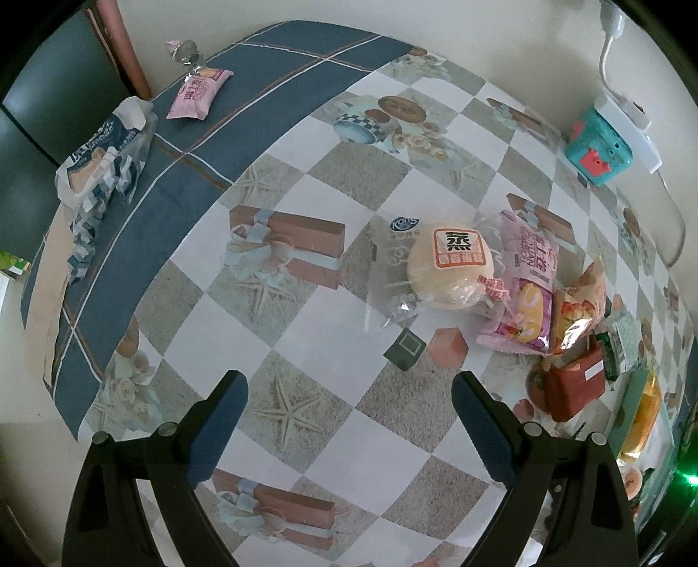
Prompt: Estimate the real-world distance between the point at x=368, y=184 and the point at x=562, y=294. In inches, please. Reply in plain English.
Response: Looks like 6.8 inches.

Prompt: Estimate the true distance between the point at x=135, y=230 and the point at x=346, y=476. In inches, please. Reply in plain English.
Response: I'd say 10.7 inches.

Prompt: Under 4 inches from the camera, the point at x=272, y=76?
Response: no

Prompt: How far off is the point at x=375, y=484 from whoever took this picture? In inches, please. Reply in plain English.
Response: 6.1 inches, roughly.

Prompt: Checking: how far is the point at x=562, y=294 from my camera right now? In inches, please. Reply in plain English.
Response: Looks like 5.8 inches.

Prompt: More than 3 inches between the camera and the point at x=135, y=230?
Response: yes

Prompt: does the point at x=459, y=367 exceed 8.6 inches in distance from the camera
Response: no

